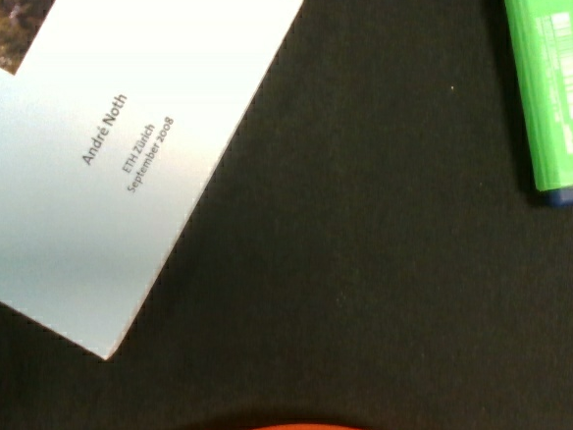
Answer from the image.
Query: Estimate depth: the surface at <411, 110>.
Result: about 227 mm
Query: Taking depth into account, what's the distance between the green highlighter at pixel <556, 94> and the white book at pixel <108, 163>?
Result: about 162 mm
Query: Work out how far the surface at <68, 20> is from the camera's viewpoint.
Result: about 219 mm
Query: What's the distance from my viewpoint to the surface at <424, 240>?
Result: about 227 mm
Query: What's the camera's distance to the white book at pixel <108, 163>?
Result: about 219 mm
Query: What depth does the camera see the surface at <523, 160> at?
Result: about 226 mm
Query: What's the as-the-crow-flies distance from the surface at <527, 159> to the surface at <424, 240>?
Result: about 49 mm
Query: What's the distance from my viewpoint to the green highlighter at pixel <556, 94>?
Result: about 213 mm
